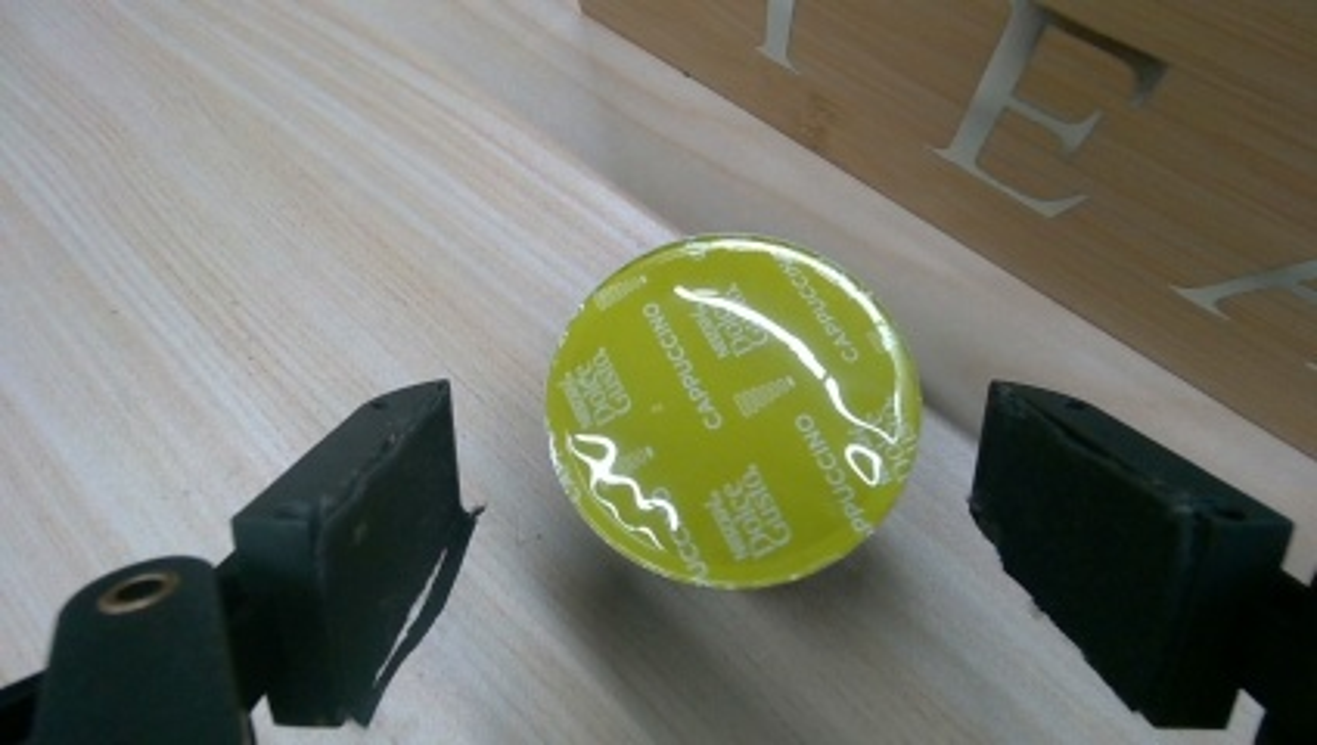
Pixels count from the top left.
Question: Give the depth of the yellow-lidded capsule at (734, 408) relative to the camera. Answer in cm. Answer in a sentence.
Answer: The depth is 9.3 centimetres.

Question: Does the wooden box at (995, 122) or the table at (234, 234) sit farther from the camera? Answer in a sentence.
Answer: The table is further.

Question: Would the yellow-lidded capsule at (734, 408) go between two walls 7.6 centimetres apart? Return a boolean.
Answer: true

